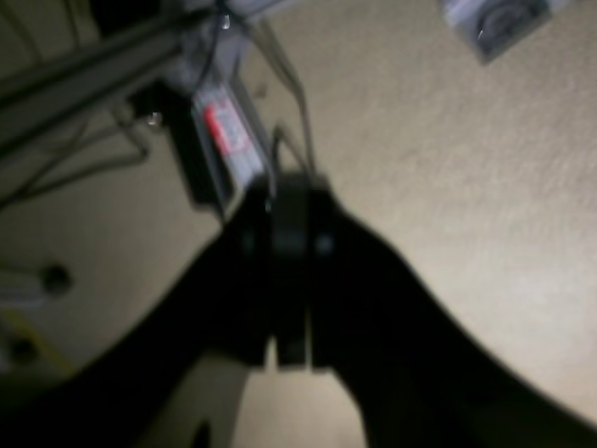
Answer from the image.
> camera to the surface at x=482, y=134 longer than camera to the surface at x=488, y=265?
no
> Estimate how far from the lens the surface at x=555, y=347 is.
30.5 inches
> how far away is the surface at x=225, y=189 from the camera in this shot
26.1 inches
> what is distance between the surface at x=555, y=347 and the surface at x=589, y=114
15.7 inches
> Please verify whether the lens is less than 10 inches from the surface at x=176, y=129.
no
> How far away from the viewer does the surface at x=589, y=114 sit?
22.9 inches
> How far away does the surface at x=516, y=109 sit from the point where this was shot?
23.6 inches
